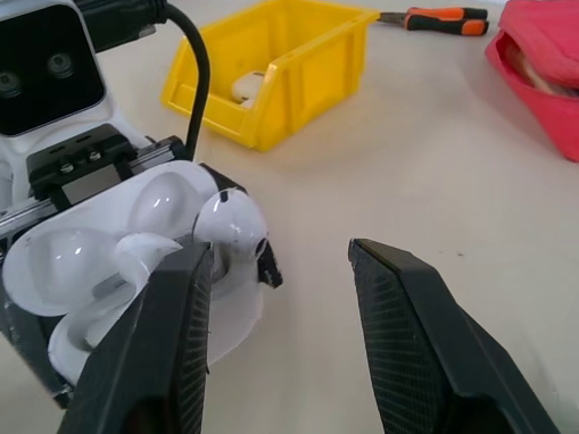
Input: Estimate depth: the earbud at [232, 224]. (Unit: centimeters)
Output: 11.3
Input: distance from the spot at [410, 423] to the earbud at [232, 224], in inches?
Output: 2.5
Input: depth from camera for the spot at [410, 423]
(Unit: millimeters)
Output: 68
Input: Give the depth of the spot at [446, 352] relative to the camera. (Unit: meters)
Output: 0.062
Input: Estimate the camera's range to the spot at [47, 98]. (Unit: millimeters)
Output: 156
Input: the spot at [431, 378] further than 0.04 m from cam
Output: Yes.
